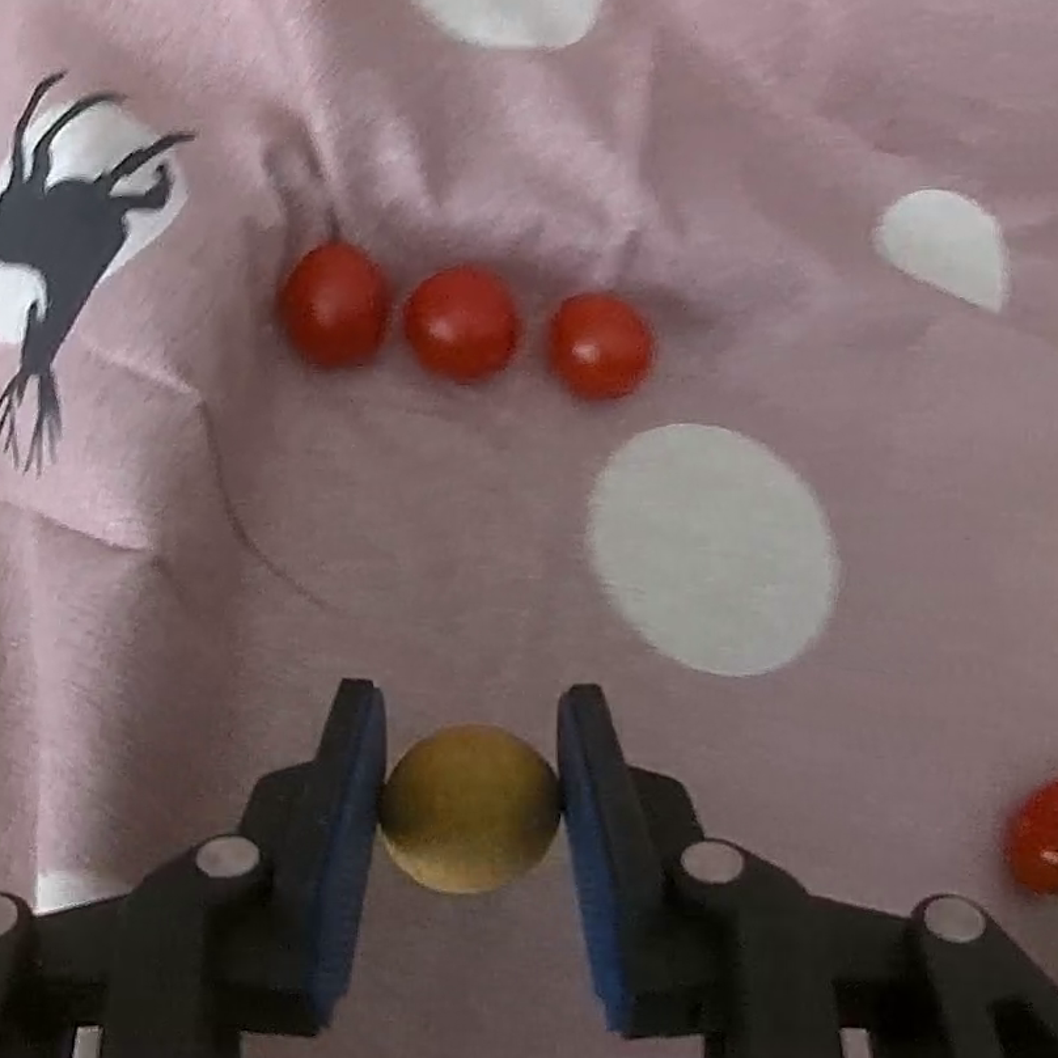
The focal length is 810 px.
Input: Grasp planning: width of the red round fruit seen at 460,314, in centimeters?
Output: 2.7 centimeters
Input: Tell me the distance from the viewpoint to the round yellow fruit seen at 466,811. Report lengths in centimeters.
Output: 10.4 centimeters
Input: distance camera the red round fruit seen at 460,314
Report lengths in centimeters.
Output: 18.8 centimeters
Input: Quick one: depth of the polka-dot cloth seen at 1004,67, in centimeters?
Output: 20.4 centimeters
